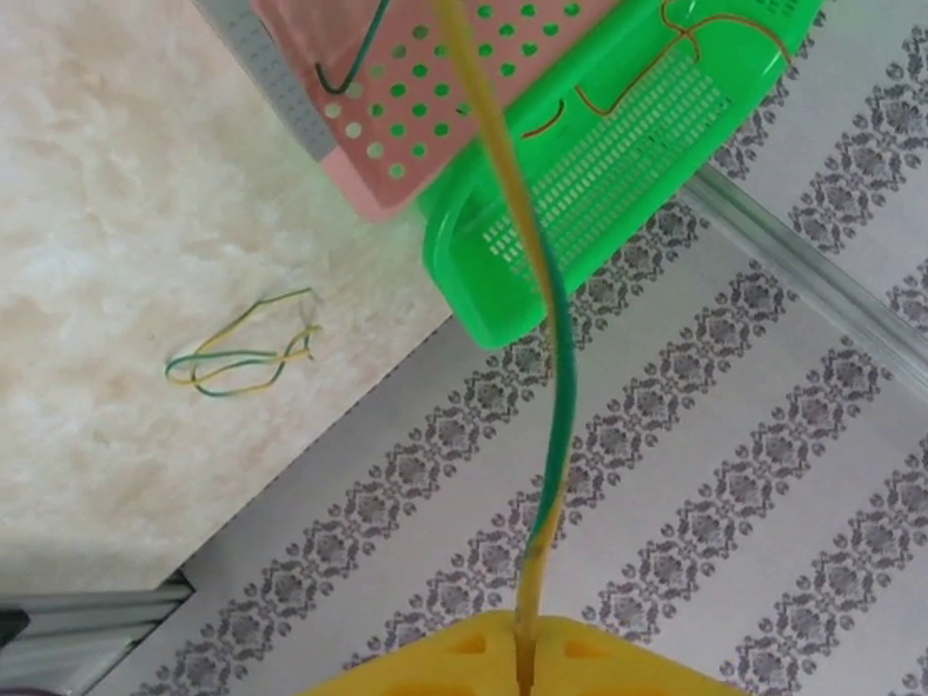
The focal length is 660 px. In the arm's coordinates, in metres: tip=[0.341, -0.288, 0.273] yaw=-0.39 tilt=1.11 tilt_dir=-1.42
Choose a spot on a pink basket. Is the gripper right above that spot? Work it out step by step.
Pink basket: at (401, 124)
Spot straight below the gripper: above the picture
Error right in the picture: about 0.114 m
Error up in the picture: about -0.176 m
Picture right, in the arm's axes = (cos(yaw), sin(yaw)) = (cos(-0.39), sin(-0.39)) = (0.925, -0.380)
Picture up, in the arm's axes = (-sin(yaw), cos(yaw)) = (0.380, 0.925)
Move = error right * picture right + error up * picture up = 0.114 * (0.925, -0.380) + (-0.176) * (0.380, 0.925) = (0.039, -0.206) m
Target = tip + move = (0.341, -0.288) + (0.039, -0.206) = (0.380, -0.494) m
Length of the move = sqrt(0.039^2 + (-0.206)^2) = 0.210 m
Lined up (within 0.02 m)? 0.210 >= 0.02, so no
